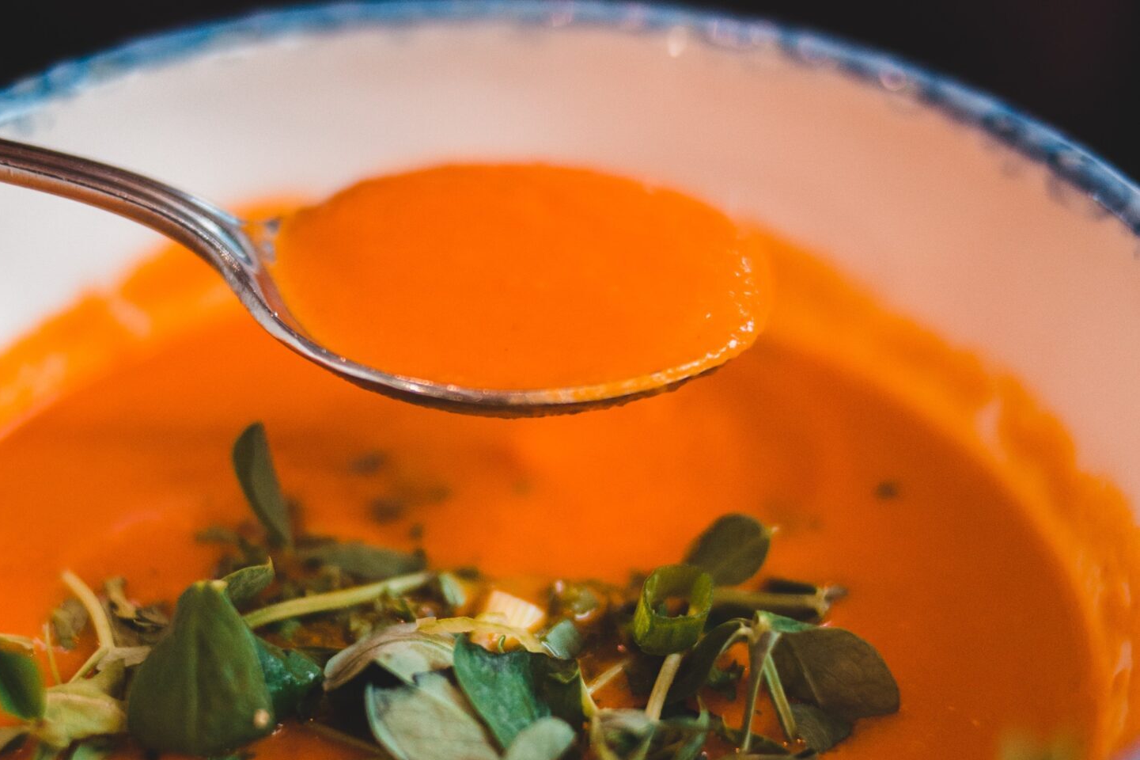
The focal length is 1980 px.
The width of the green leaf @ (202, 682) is 0.6 inches.
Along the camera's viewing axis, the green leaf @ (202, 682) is 7.1 inches out.
